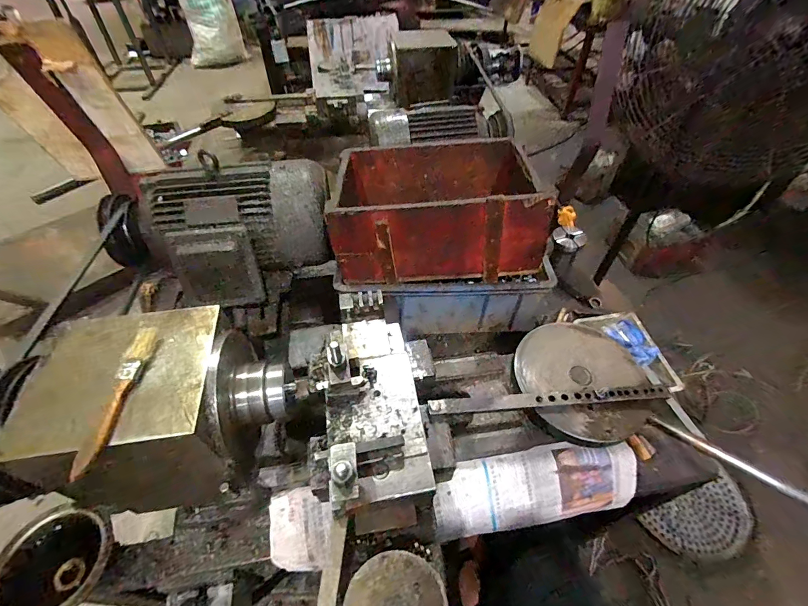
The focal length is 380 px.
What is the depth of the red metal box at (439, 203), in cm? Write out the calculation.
Edges: (324, 219), (555, 207)
Actual size across the line of sight ≈ 42.7 cm
Size in pixels = √((555 - 324)² + (219 - 207)²) = 231 px
Depth = focal length · actual size / size in pixels = 380 · 42.7 / 231 = 70.2 cm
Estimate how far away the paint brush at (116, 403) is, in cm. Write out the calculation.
Edges: (152, 327), (74, 481)
Actual size across the line of sight ≈ 16.4 cm
Size in pixels = √((152 - 74)² + (481 - 327)²) = 173 px
Depth = focal length · actual size / size in pixels = 380 · 16.4 / 173 = 36.0 cm
